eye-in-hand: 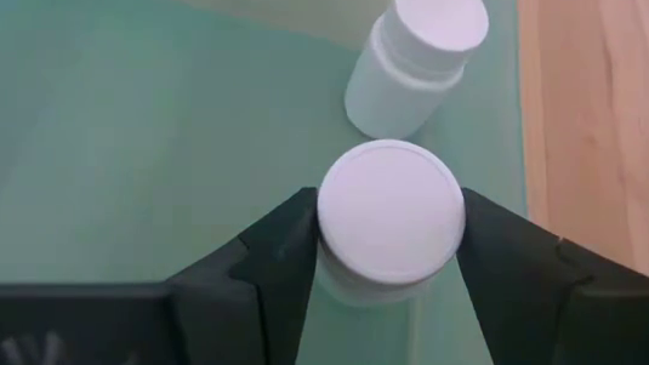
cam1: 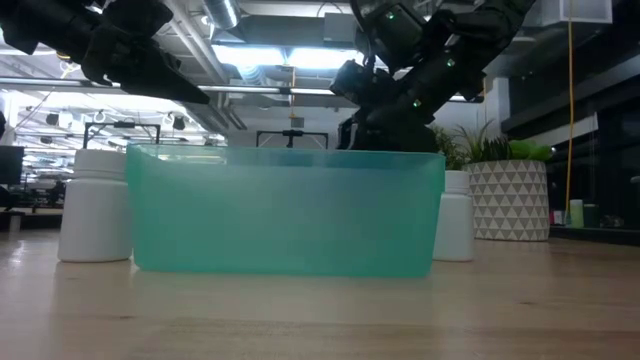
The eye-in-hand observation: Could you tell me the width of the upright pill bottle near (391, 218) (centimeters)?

3.5

